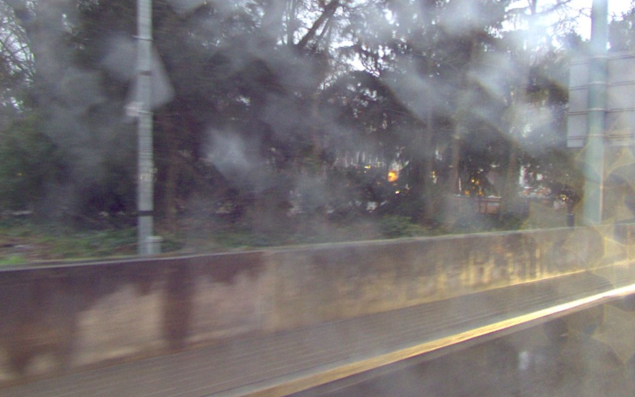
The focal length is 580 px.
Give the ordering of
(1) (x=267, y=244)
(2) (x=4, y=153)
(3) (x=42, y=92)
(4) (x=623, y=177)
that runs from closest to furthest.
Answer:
(1) (x=267, y=244) < (3) (x=42, y=92) < (2) (x=4, y=153) < (4) (x=623, y=177)

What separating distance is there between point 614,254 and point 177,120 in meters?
8.81

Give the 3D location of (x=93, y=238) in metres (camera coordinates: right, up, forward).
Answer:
(-3.30, -0.57, 8.29)

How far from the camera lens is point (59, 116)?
10487 mm

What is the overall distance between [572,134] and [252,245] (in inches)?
352

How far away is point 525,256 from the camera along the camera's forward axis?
9251mm

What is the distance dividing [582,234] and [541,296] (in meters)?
3.08

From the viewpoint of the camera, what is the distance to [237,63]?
7957mm

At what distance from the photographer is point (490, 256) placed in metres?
8.46

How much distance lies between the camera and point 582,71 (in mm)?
13349

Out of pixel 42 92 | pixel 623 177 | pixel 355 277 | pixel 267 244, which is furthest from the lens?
pixel 623 177

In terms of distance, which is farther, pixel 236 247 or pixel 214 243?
pixel 214 243

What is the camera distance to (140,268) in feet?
25.1

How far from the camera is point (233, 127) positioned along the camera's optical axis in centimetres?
881

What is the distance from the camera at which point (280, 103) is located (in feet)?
28.4

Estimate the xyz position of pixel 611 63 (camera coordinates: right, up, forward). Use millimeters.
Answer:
(6052, 2702, 12823)

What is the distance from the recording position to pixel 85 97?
9.57 m

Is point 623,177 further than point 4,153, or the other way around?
point 623,177

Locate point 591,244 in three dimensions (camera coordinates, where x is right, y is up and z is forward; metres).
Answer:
(4.89, -0.80, 11.13)

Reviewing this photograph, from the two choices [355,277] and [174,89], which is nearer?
[355,277]

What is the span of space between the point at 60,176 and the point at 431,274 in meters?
8.36

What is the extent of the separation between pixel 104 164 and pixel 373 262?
4.70 meters

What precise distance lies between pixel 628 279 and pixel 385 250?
5530 millimetres
